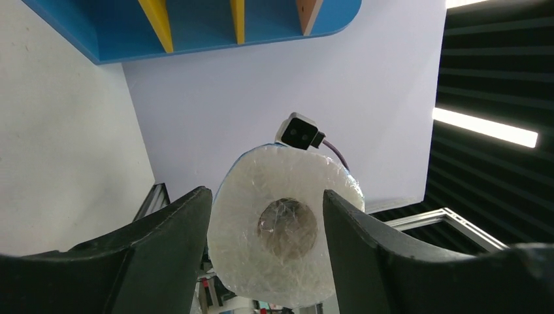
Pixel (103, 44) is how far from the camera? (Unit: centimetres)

51.3 cm

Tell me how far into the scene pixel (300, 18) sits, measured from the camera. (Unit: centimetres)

55.2 cm

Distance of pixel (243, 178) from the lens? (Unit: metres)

0.179 m

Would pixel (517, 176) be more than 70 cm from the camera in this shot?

yes

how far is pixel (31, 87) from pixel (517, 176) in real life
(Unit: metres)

2.160 m

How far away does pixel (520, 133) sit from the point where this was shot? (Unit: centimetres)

151.5 cm

